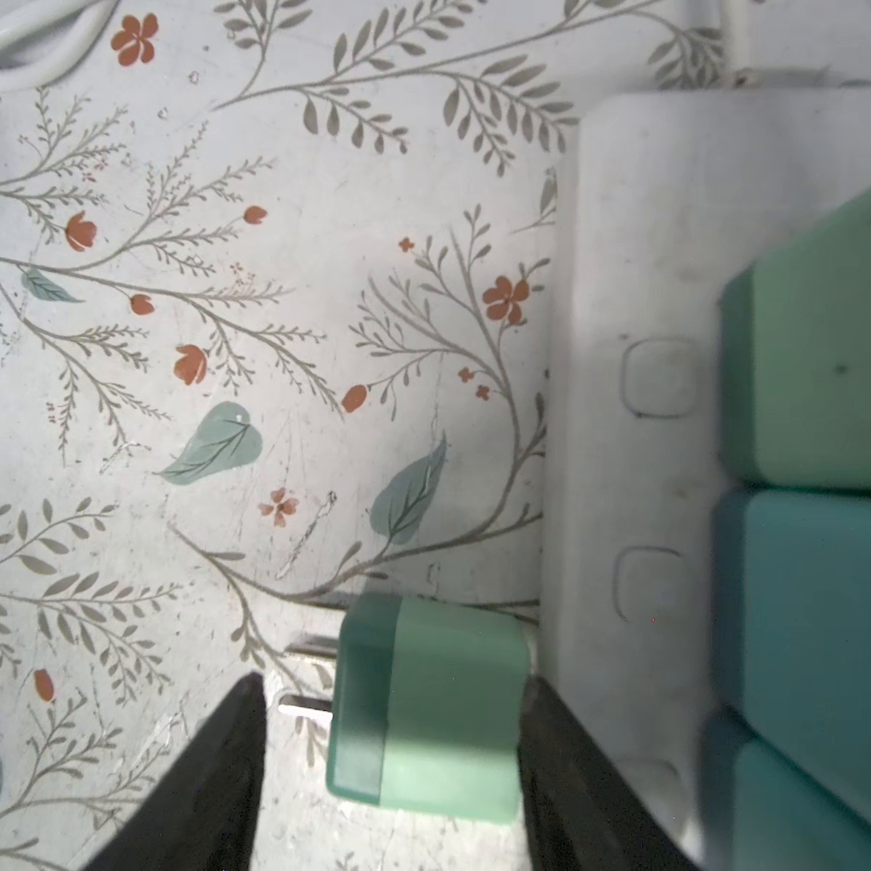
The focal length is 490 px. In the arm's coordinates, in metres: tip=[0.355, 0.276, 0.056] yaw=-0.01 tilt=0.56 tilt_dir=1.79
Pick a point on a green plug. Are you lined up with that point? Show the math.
Green plug: pixel (430, 660)
Spot straight below the gripper: (398, 662)
Offset right in the picture ~ 0.007 m
Offset up in the picture ~ 0.001 m
Picture right, in the arm's axes = (cos(yaw), sin(yaw)) = (cos(-0.01), sin(-0.01)) = (1.000, -0.010)
Picture up, in the arm's axes = (-sin(yaw), cos(yaw)) = (0.010, 1.000)
Move = offset right * picture right + offset up * picture up = 0.007 * (1.000, -0.010) + 0.001 * (0.010, 1.000) = (0.007, 0.001) m
Goal = tip + move = (0.355, 0.276) + (0.007, 0.001) = (0.362, 0.277) m
Distance to move = sqrt(0.007**2 + 0.001**2) = 0.007 m
Lined up (within 0.02 m)? 0.007 < 0.02, so yes
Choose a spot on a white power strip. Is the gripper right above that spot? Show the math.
White power strip: pixel (691, 176)
Spot straight below the gripper: (398, 662)
Offset right in the picture ~ 0.065 m
Offset up in the picture ~ 0.103 m
Picture right, in the arm's axes = (cos(yaw), sin(yaw)) = (cos(-0.01), sin(-0.01)) = (1.000, -0.010)
Picture up, in the arm's axes = (-sin(yaw), cos(yaw)) = (0.010, 1.000)
Move = offset right * picture right + offset up * picture up = 0.065 * (1.000, -0.010) + 0.103 * (0.010, 1.000) = (0.066, 0.102) m
Goal = tip + move = (0.355, 0.276) + (0.066, 0.102) = (0.421, 0.378) m
Distance to move = sqrt(0.066**2 + 0.102**2) = 0.121 m
Lined up (within 0.02 m)? 0.121 >= 0.02, so no
